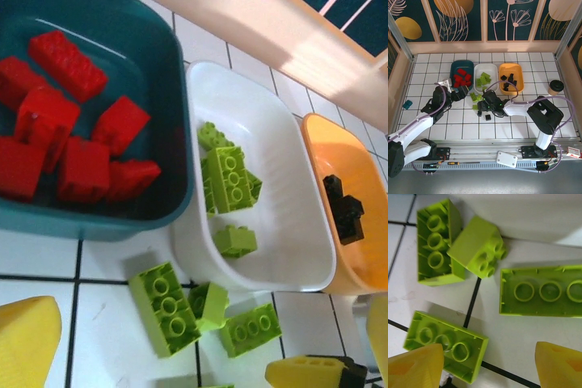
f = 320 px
Of the spot at pixel (377,125) and the spot at pixel (149,61), the more remote from the camera is the spot at pixel (377,125).
The estimated depth of the spot at pixel (32,256) from the camera is 22.7 cm.
Of the spot at pixel (160,263) and the white tray at (294,206), the one nearer the lens is the spot at pixel (160,263).
